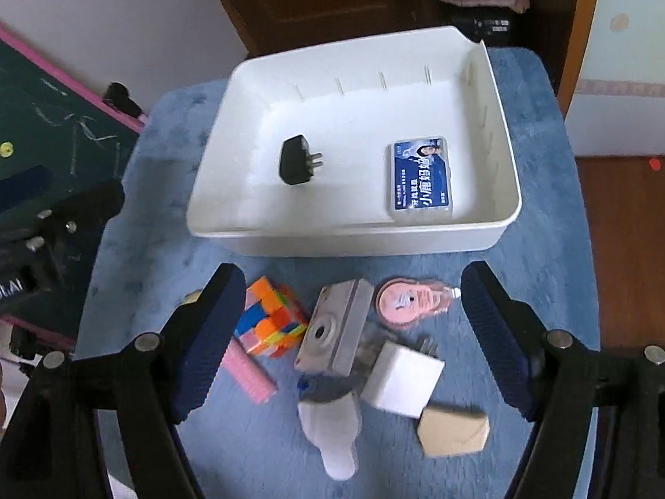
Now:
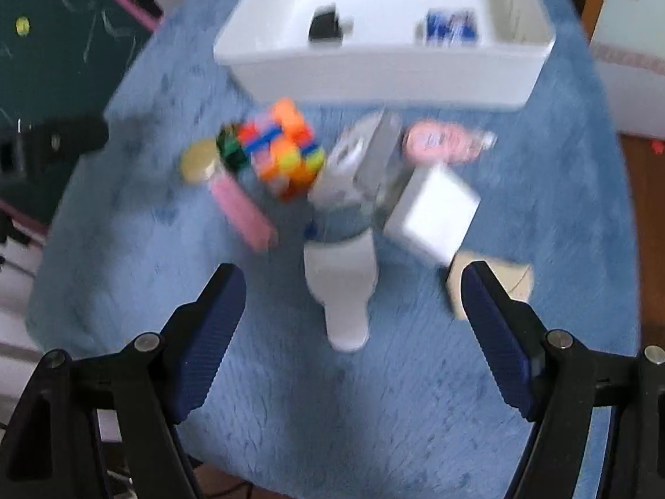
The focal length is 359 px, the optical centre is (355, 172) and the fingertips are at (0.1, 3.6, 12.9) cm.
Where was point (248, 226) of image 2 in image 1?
[248, 383]
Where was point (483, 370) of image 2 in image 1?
[452, 487]
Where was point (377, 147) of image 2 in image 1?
[350, 320]
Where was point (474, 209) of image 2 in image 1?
[439, 372]
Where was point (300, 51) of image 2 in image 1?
[269, 222]
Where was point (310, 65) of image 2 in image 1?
[279, 240]
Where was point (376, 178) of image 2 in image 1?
[351, 353]
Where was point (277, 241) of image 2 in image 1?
[275, 391]
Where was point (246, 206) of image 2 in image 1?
[243, 362]
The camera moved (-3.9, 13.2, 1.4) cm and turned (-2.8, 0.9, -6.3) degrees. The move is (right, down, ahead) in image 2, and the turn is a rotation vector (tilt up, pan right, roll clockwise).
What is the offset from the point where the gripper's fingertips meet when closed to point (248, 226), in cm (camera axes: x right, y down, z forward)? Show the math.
Match in image 1: (248, 383)
Lens distortion: too large to triangulate
Estimated depth ≈ 28.4 cm
Right of the camera ≈ -8.8 cm
Down from the camera ≈ 4.4 cm
From the fingertips = (right, down, depth) - fingertips = (-8.8, 4.4, 28.4) - (0.1, 3.6, 12.9) = (-8.9, 0.8, 15.5) cm
Between the fingers? no
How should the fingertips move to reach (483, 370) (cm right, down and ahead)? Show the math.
Match in image 1: (452, 487)
Lens distortion: too large to triangulate
Estimated depth ≈ 21.4 cm
Right of the camera ≈ 9.0 cm
Down from the camera ≈ 14.0 cm
From the fingertips = (right, down, depth) - fingertips = (9.0, 14.0, 21.4) - (0.1, 3.6, 12.9) = (8.9, 10.4, 8.5) cm
Between the fingers? no
